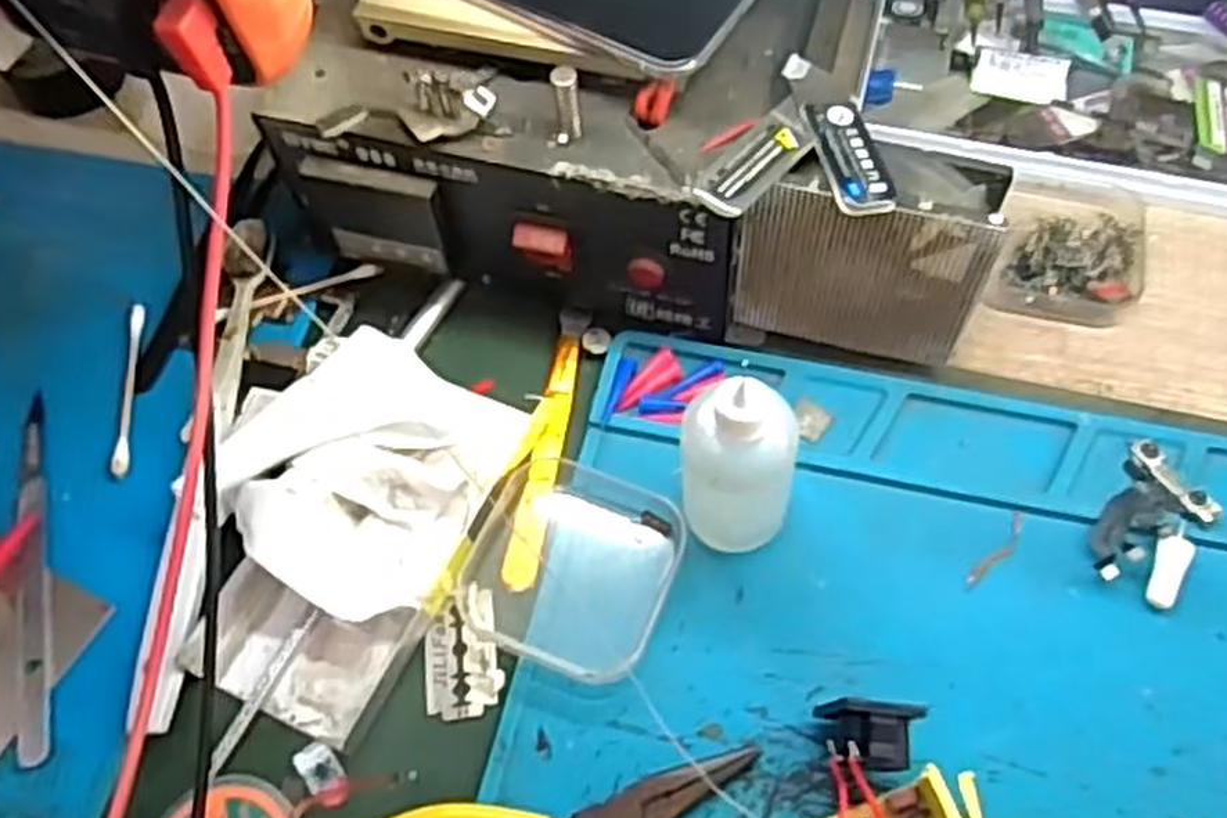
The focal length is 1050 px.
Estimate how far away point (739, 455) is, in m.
0.304
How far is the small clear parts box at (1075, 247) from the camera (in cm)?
40.8
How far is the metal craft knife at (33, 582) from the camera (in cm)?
34.9
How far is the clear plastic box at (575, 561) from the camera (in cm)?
34.3
